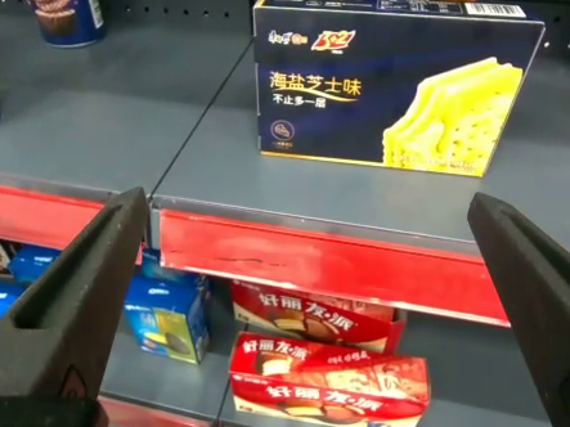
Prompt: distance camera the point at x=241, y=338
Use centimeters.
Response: 54.5 centimeters

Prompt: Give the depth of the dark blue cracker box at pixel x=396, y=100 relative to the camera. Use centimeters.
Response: 28.2 centimeters

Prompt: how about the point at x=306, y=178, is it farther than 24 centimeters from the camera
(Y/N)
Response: Y

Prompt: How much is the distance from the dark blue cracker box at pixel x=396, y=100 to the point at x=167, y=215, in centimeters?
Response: 17.2 centimeters

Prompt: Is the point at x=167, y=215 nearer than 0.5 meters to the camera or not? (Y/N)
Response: Y

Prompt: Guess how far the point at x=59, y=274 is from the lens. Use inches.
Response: 3.4 inches

